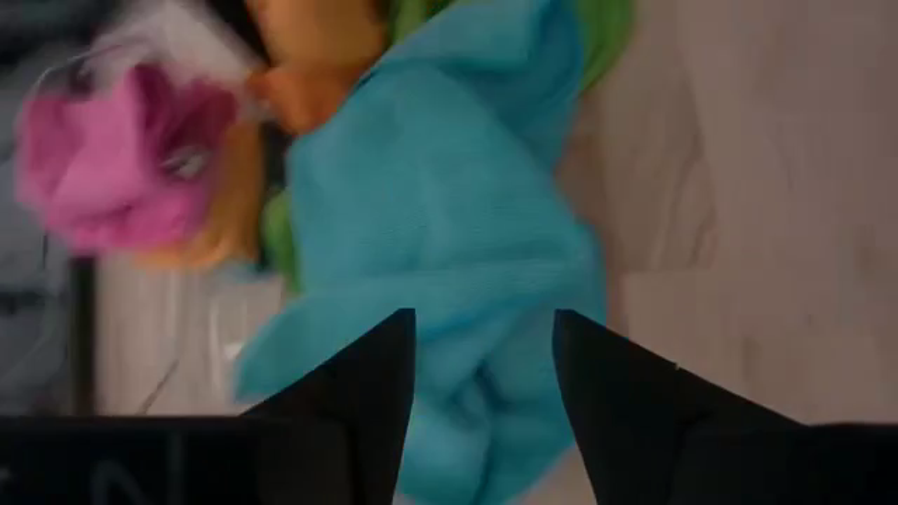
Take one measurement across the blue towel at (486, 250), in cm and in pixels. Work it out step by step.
Physical span ≈ 17.4 cm
Edge pixels: (291, 203), (602, 278)
Apparent span = √((602 - 291)² + (278 - 203)²) = 320 px
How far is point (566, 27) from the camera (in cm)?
21.8
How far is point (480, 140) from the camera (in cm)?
21.2
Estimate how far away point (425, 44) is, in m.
0.225
